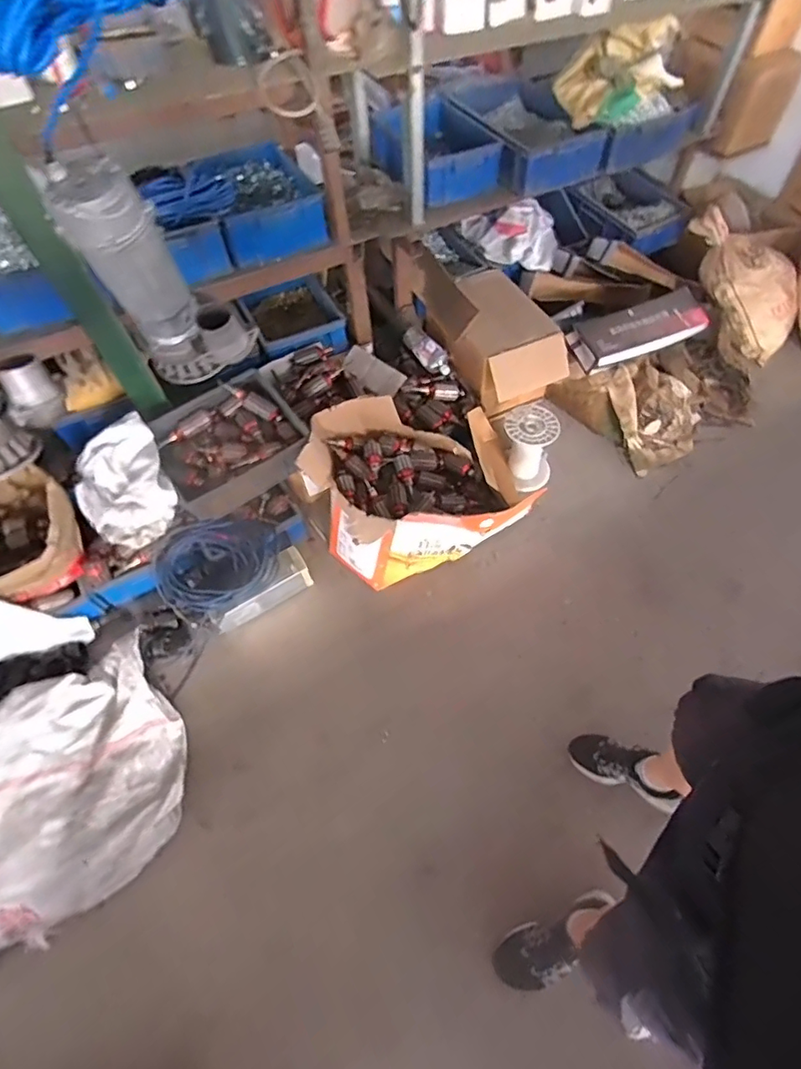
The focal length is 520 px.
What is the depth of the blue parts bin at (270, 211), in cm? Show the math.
Edges: (248, 147), (281, 259)
Real size ≈ 35.8 cm
Size in the image = sqrt((281 - 248)^2 + (259 - 147)^2) = 117 px
Depth = focal length * real size / size in the image = 520 * 35.8 / 117 = 159.1 cm
